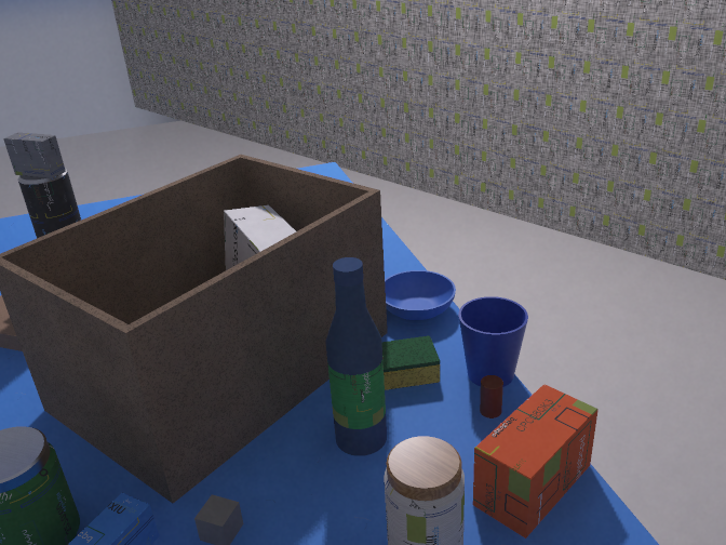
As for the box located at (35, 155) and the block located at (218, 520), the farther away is the box.
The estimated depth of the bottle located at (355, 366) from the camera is 72.4 centimetres.
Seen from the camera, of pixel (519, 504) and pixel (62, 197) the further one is pixel (62, 197).
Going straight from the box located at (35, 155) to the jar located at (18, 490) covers 50.0 centimetres.
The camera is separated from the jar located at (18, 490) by 63.8 centimetres.
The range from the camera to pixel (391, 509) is 61.4 centimetres.
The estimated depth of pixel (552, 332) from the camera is 251.6 centimetres.
